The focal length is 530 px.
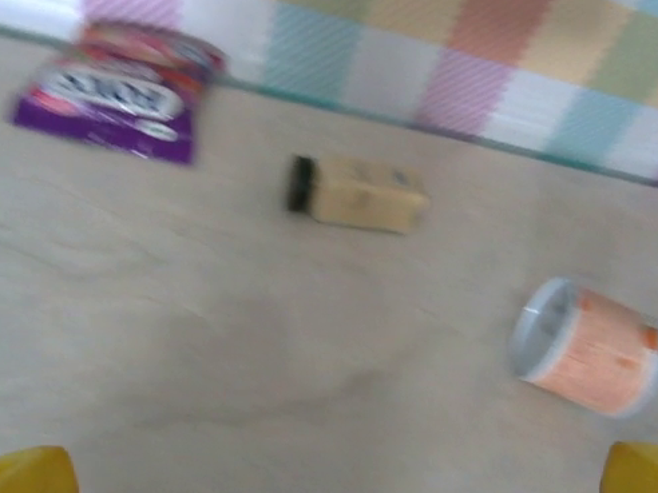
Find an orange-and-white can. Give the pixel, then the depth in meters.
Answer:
(589, 348), 0.314 meters

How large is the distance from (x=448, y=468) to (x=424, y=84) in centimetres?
41.9

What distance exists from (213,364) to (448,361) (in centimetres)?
15.9

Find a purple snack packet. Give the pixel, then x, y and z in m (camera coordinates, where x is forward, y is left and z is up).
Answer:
(114,80), at (0.423, 0.170, 0.131)

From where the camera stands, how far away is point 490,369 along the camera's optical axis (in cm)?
36.2

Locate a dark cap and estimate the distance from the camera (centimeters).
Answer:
(301, 185), 39.8 centimeters

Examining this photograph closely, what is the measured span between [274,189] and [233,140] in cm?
6.8

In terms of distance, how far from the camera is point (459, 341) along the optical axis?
0.37m

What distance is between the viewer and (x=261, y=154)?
466 millimetres

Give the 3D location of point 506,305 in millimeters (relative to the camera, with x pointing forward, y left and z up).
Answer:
(417, -142, -47)

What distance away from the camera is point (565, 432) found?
0.34 m

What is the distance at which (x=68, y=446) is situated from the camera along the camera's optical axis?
249 mm

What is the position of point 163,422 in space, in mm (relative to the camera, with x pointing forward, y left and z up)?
(270, 86, -92)

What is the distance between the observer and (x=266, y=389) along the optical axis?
30.2cm

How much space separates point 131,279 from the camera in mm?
330

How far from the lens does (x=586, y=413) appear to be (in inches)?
14.14

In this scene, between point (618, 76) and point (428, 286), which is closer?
point (428, 286)

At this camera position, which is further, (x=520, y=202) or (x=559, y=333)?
(x=520, y=202)

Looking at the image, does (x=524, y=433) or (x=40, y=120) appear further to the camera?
(x=40, y=120)

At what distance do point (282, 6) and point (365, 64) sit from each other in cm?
10.3
